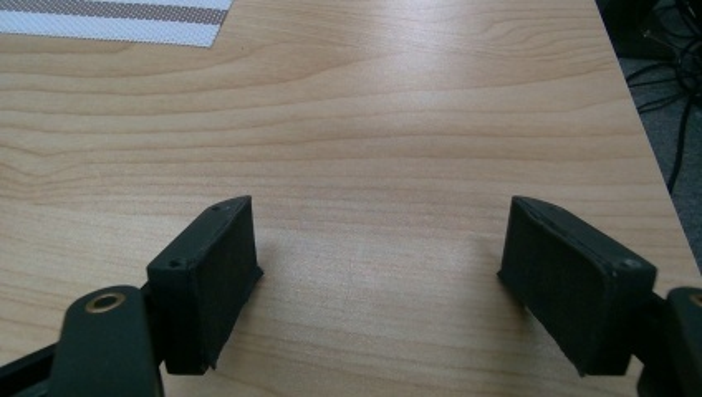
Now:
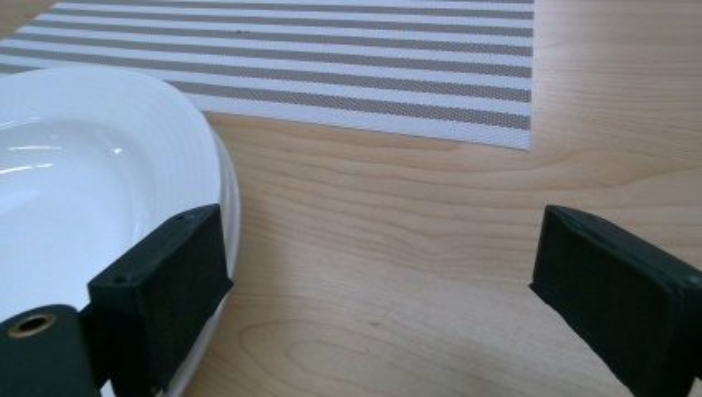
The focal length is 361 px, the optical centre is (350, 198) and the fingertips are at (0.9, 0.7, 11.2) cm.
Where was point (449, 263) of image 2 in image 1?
[55, 186]
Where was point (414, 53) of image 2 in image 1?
out of view
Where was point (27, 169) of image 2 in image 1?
out of view
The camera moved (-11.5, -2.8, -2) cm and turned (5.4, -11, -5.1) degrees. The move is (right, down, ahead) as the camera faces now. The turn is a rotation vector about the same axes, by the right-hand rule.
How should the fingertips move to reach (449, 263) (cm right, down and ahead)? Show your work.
Match in image 1: (55, 186)
Lens distortion: small
Without the rotation = (55, 186) rotated by (-5.4, 11, 5.1) degrees = (157, 199)
Shift in x = 157 - 449 = -292 px
Pixels from centre = 157 - 350 = -193 px
Depth = (focal length · move right - pixels from centre · move ahead) / shift = (361 · (-11.5) - (-193) · (-2)) / (-292) = (-4151.5 - 386) / (-292) = -4537.5 / (-292) = 15.5 cm
Right of the camera = (x - centre x) · depth / focal length = (449 - 350) · 15.5 / 361 = 4.3 cm
Down from the camera = (y - centre y) · depth / focal length = (263 - 198) · 15.5 / 361 = 2.8 cm
Offset = (right, down, depth) - fingertips = (4.3, 2.8, 15.5) - (0.9, 0.7, 11.2) = (3.4, 2.1, 4.3) cm
Would the fingertips close on that exact spot? no
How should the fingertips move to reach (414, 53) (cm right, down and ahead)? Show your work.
Match in image 1: out of view, so can't triangulate
Estimated depth ≈ 24.3 cm
Right of the camera = (x - centre x) · depth / focal length = (414 - 350) · 24.3 / 361 = 4.3 cm
Down from the camera = (y - centre y) · depth / focal length = (53 - 198) · 24.3 / 361 = -9.8 cm
Offset = (right, down, depth) - fingertips = (4.3, -9.8, 24.3) - (0.9, 0.7, 11.2) = (3.4, -10.5, 13.1) cm
Would the fingertips close on that exact spot? no
